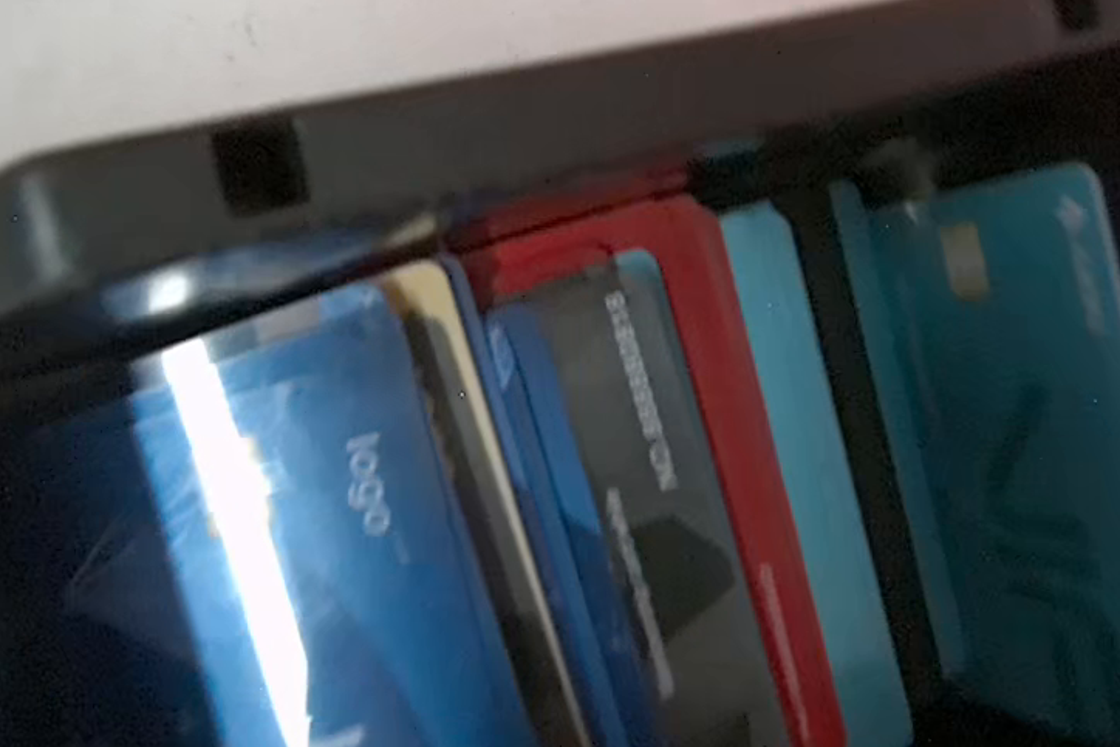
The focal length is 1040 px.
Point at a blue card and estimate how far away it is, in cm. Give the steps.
Pixel: (1003, 272)
Edges: (977, 186), (1101, 746)
Apparent size = sqrt((1101 - 977)^2 + (746 - 186)^2) = 574 px
True size: about 8.5 cm
Depth = focal length * true size / apparent size = 1040 * 8.5 / 574 = 15.4 cm
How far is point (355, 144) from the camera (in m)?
0.083
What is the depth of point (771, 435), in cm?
16.4
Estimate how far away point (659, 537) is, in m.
0.152
